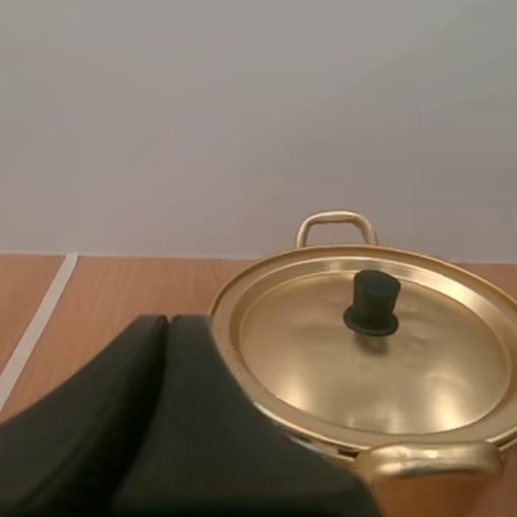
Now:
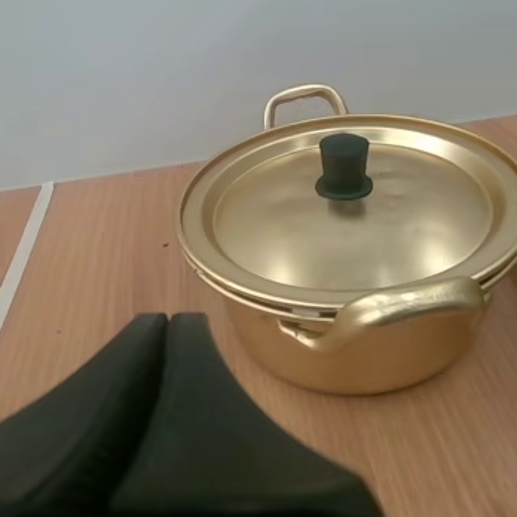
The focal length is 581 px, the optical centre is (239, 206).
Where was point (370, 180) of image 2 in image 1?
[396, 319]
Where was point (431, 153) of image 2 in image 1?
[457, 300]
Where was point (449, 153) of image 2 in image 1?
[474, 304]
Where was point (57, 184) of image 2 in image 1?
[81, 257]
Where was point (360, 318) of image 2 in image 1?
[381, 467]
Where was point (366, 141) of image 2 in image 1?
[398, 283]
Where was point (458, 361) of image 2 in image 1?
[459, 516]
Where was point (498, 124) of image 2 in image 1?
[515, 271]
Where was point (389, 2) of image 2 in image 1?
[427, 142]
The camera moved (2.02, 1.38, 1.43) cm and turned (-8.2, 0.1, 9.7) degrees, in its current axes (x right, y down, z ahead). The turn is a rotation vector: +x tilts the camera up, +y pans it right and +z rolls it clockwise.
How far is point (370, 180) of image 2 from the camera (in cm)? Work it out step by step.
Same point in image 1: (396, 319)
Lens distortion: small
Corrected for the turn = (396, 319) rotated by (8.2, -0.1, -9.7) degrees = (402, 207)
Parallax in x = 402 - 370 = 32 px
Pixels from centre = 402 - 239 = 163 px
Depth = (focal length * move right - pixels from centre * move ahead) / parallax = (581 * 2.02 - 163 * 1.43) / 32 = (1173.62 - 233.09) / 32 = 940.53 / 32 = 29.4 cm
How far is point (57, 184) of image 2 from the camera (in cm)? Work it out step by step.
Same point in image 1: (81, 257)
Lens distortion: small
Corrected for the turn = (81, 257) rotated by (8.2, -0.1, -9.7) degrees = (85, 200)
Parallax in x = 85 - 57 = 28 px
Pixels from centre = 85 - 239 = -154 px
Depth = (focal length * move right - pixels from centre * move ahead) / parallax = (581 * 2.02 - (-154) * 1.43) / 28 = (1173.62 - (-220.22)) / 28 = 1393.84 / 28 = 49.8 cm
